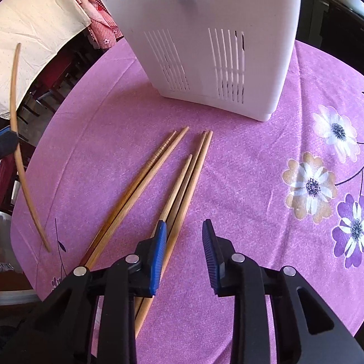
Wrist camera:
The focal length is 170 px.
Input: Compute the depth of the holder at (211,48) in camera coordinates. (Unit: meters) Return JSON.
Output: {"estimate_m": 0.094}
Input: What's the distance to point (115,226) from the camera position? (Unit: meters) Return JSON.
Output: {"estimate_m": 0.154}
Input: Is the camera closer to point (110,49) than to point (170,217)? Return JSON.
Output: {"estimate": false}
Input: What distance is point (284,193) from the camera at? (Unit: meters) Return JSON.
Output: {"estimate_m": 0.129}
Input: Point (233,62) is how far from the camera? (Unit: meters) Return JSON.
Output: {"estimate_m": 0.099}
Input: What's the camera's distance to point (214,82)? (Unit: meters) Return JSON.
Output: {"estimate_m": 0.130}
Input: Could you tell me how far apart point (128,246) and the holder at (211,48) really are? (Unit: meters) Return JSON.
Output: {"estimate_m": 0.180}
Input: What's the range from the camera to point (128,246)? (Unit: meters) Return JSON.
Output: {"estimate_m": 0.150}
